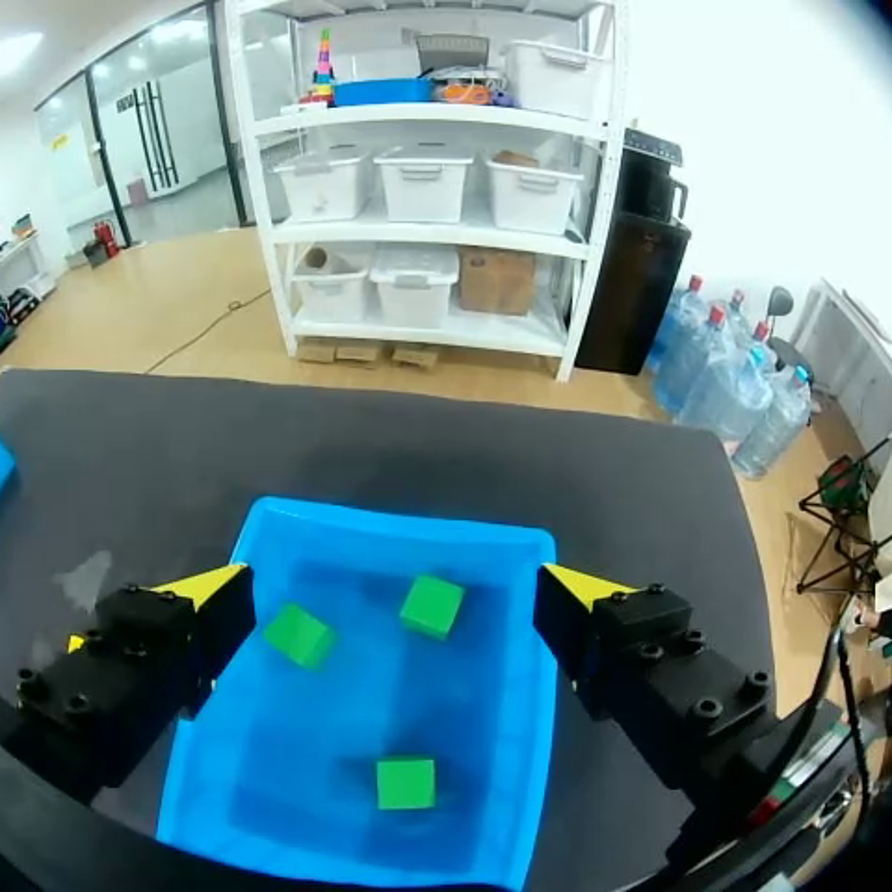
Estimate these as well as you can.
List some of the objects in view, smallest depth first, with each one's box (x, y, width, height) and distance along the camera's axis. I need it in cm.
- green cube: [266, 604, 68, 65], 20.4 cm
- green cube: [400, 576, 65, 65], 20.8 cm
- large water bottle: [676, 346, 97, 100], 92.5 cm
- white plastic storage box: [487, 160, 97, 76], 98.8 cm
- white plastic storage box: [375, 143, 99, 80], 100.9 cm
- white plastic storage box: [275, 147, 95, 76], 106.3 cm
- large water bottle: [654, 307, 76, 109], 111.7 cm
- large water bottle: [645, 275, 59, 99], 117.1 cm
- white plastic storage box: [370, 243, 89, 86], 126.9 cm
- white plastic storage box: [294, 245, 76, 78], 132.2 cm
- cardboard box: [459, 245, 76, 71], 134.1 cm

